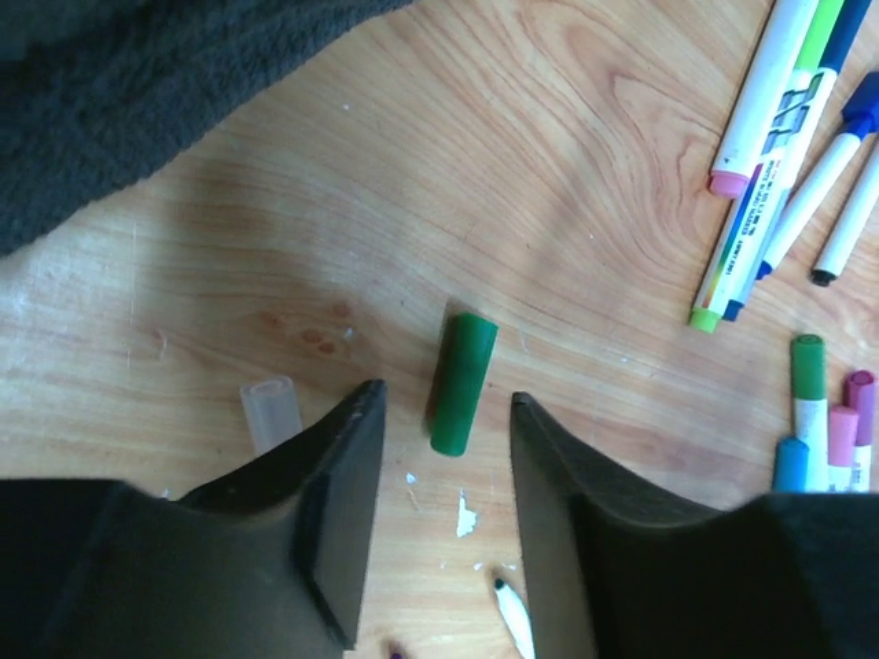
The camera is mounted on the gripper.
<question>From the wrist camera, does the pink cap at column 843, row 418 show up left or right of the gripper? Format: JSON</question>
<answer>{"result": "right"}</answer>
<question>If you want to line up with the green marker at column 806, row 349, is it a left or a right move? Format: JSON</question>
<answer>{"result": "right"}</answer>
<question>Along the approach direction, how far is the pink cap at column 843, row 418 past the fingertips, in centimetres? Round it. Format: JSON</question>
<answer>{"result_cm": 6}</answer>
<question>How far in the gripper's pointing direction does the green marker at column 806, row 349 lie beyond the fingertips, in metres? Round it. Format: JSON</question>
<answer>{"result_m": 0.07}</answer>
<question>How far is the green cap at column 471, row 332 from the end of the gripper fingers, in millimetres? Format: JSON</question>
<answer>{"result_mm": 21}</answer>
